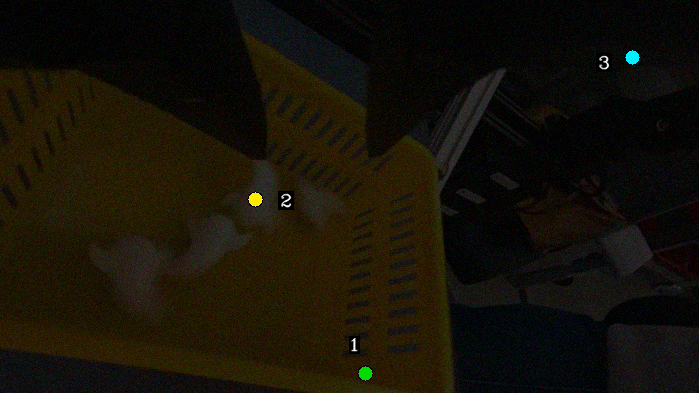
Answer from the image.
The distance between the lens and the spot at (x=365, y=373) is 138 millimetres.
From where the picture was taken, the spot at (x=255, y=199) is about 156 millimetres away.
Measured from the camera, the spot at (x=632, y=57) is 35 millimetres away.
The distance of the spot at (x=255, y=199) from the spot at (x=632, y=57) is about 140 millimetres.
